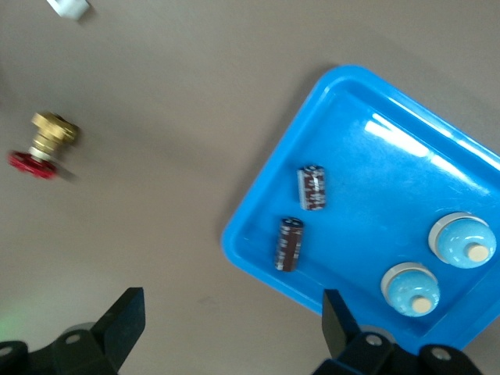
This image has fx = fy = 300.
If the image were mistakenly rotated a full 360 degrees, which side of centre would the brass fitting at (56, 132) land on, right or left?
left
If the dark brown capacitor at (292, 226) is to end up where the brass fitting at (56, 132) is now, must it go right or left in the camera view?
left
If this image loads line by line from the bottom up, which of the dark brown capacitor at (292, 226) or the brass fitting at (56, 132) appears on screen first?
the dark brown capacitor
